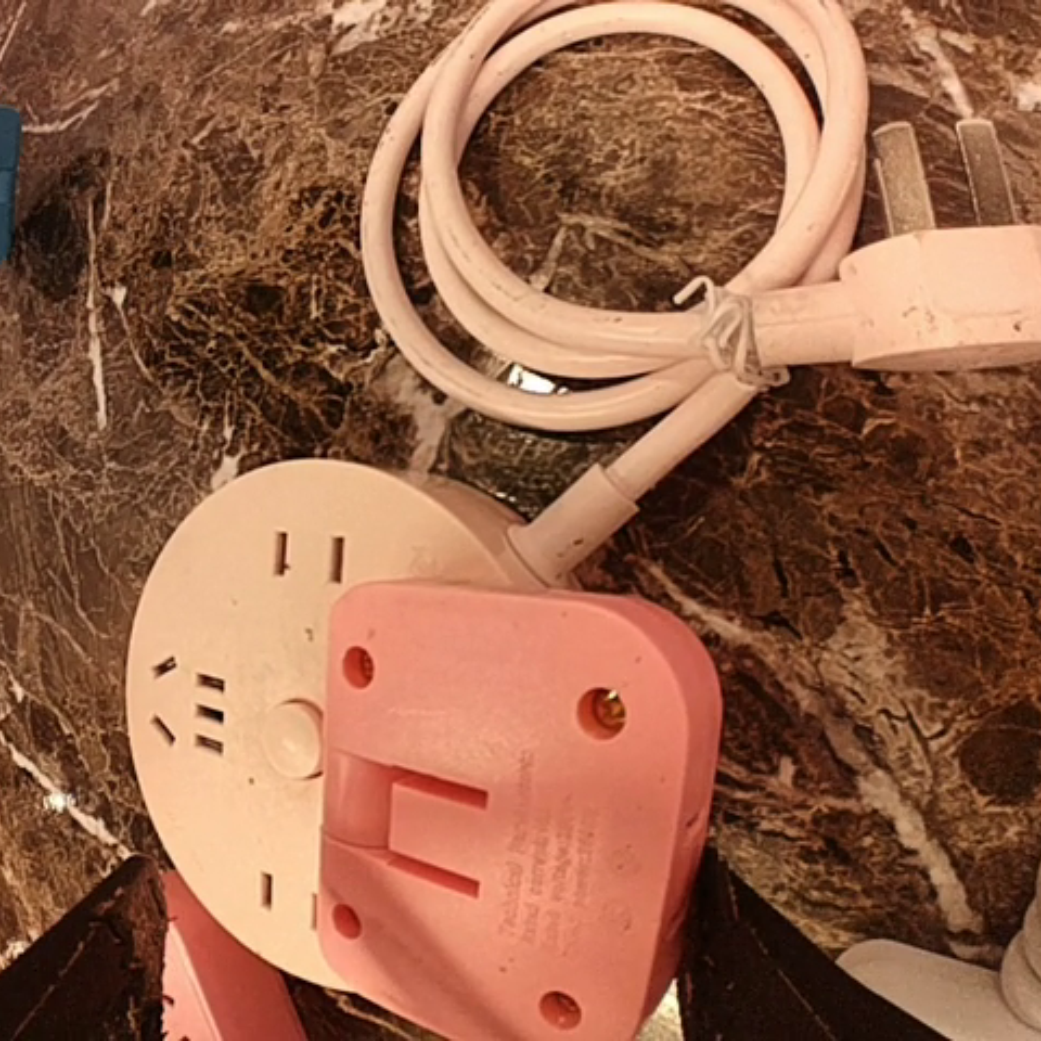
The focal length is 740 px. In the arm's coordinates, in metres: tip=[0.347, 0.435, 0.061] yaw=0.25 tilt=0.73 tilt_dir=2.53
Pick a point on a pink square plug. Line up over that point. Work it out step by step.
Pink square plug: at (512, 814)
Spot straight below the gripper: (419, 899)
Error right in the picture ~ 0.014 m
Error up in the picture ~ 0.015 m
Picture right, in the arm's axes = (cos(yaw), sin(yaw)) = (cos(0.25), sin(0.25)) = (0.969, 0.247)
Picture up, in the arm's axes = (-sin(yaw), cos(yaw)) = (-0.247, 0.969)
Move = error right * picture right + error up * picture up = 0.014 * (0.969, 0.247) + 0.015 * (-0.247, 0.969) = (0.010, 0.018) m
Target = tip + move = (0.347, 0.435) + (0.010, 0.018) = (0.357, 0.453) m
Length of the move = sqrt(0.010**2 + 0.018**2) = 0.021 m
Lined up already (within 0.02 m)? 0.021 >= 0.02, so no
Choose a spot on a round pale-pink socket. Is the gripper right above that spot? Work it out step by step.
Round pale-pink socket: at (252, 640)
Spot straight below the gripper: (419, 899)
Error right in the picture ~ -0.044 m
Error up in the picture ~ 0.034 m
Picture right, in the arm's axes = (cos(yaw), sin(yaw)) = (cos(0.25), sin(0.25)) = (0.969, 0.247)
Picture up, in the arm's axes = (-sin(yaw), cos(yaw)) = (-0.247, 0.969)
Move = error right * picture right + error up * picture up = -0.044 * (0.969, 0.247) + 0.034 * (-0.247, 0.969) = (-0.051, 0.022) m
Target = tip + move = (0.347, 0.435) + (-0.051, 0.022) = (0.296, 0.457) m
Length of the move = sqrt((-0.051)**2 + 0.022**2) = 0.056 m
Lined up (within 0.02 m)? 0.056 >= 0.02, so no
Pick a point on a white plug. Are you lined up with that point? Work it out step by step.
White plug: at (957, 293)
Spot straight below the gripper: (419, 899)
Error right in the picture ~ 0.072 m
Error up in the picture ~ 0.077 m
Picture right, in the arm's axes = (cos(yaw), sin(yaw)) = (cos(0.25), sin(0.25)) = (0.969, 0.247)
Picture up, in the arm's axes = (-sin(yaw), cos(yaw)) = (-0.247, 0.969)
Move = error right * picture right + error up * picture up = 0.072 * (0.969, 0.247) + 0.077 * (-0.247, 0.969) = (0.051, 0.092) m
Target = tip + move = (0.347, 0.435) + (0.051, 0.092) = (0.398, 0.527) m
Length of the move = sqrt(0.051**2 + 0.092**2) = 0.105 m
Lined up (within 0.02 m)? 0.105 >= 0.02, so no
